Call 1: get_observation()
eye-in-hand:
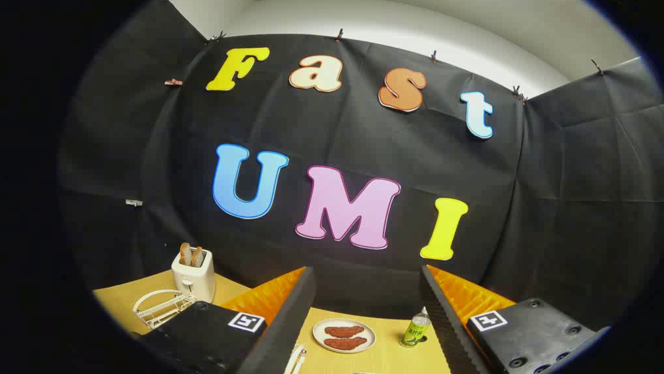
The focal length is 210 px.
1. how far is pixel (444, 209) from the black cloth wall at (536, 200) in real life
From the black cloth wall at (536, 200) to pixel (444, 209) it is 474 mm.
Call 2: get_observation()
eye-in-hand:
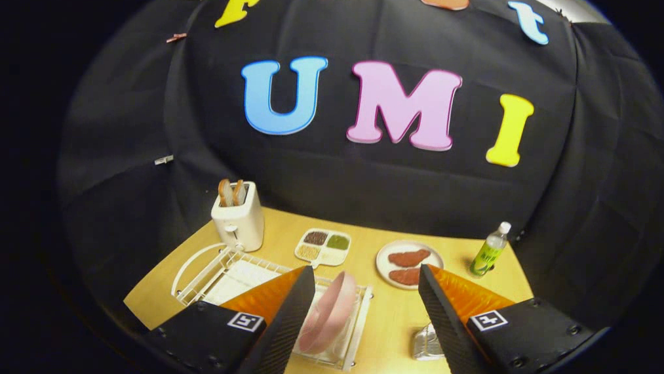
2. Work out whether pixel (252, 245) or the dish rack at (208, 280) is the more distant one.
Of the two, pixel (252, 245) and the dish rack at (208, 280), the farther is pixel (252, 245).
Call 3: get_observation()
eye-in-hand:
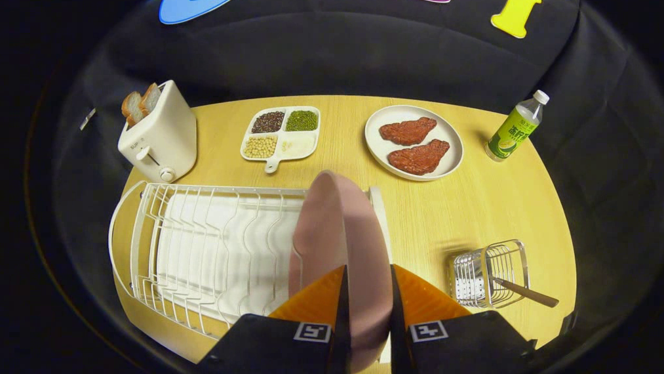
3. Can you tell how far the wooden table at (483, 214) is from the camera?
The camera's distance to the wooden table at (483, 214) comes out to 320 mm.
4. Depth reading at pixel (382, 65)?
Pixel (382, 65) lies at roughly 466 mm from the camera.
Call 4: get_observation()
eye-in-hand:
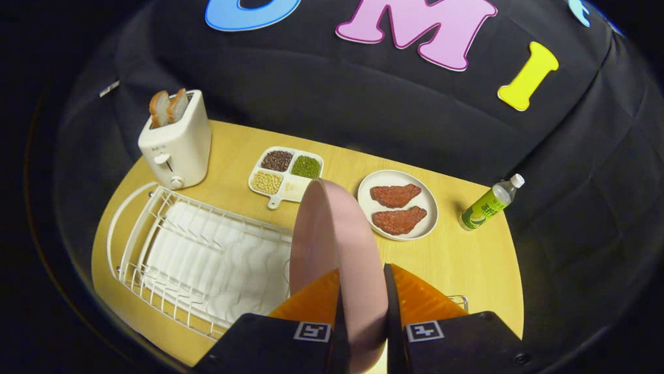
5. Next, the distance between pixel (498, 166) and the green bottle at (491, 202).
The green bottle at (491, 202) lies at a distance from pixel (498, 166) of about 466 mm.
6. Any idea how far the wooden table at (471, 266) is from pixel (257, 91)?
The distance from the wooden table at (471, 266) to pixel (257, 91) is 773 mm.
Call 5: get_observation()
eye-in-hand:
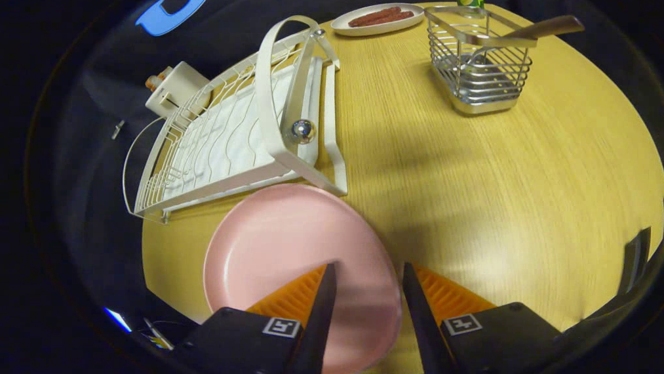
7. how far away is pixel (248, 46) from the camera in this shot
As far as I can tell, pixel (248, 46) is 533 mm from the camera.
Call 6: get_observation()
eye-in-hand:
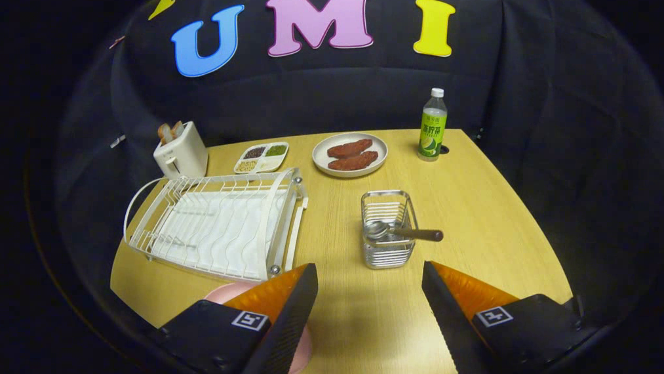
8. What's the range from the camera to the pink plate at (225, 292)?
From the lens, the pink plate at (225, 292) is about 272 mm away.
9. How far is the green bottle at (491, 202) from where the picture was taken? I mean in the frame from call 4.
The camera sees the green bottle at (491, 202) at a depth of 389 mm.
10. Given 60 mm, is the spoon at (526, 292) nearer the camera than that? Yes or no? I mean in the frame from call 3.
no
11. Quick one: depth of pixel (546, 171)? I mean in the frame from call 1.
Pixel (546, 171) appears at a camera distance of 602 mm.
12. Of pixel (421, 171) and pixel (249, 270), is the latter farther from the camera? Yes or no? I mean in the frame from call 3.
no
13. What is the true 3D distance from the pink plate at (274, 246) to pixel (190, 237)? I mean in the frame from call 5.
Measured in 3D, the distance from the pink plate at (274, 246) to pixel (190, 237) is 197 mm.
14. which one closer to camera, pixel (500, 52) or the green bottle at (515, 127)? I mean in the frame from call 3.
Checking pixel (500, 52) against the green bottle at (515, 127), the one with less depth is the green bottle at (515, 127).
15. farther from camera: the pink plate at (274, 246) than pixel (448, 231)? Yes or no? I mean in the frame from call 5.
yes
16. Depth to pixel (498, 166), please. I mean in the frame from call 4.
The camera is separated from pixel (498, 166) by 692 mm.
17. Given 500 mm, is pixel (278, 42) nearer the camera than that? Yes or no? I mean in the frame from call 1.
no
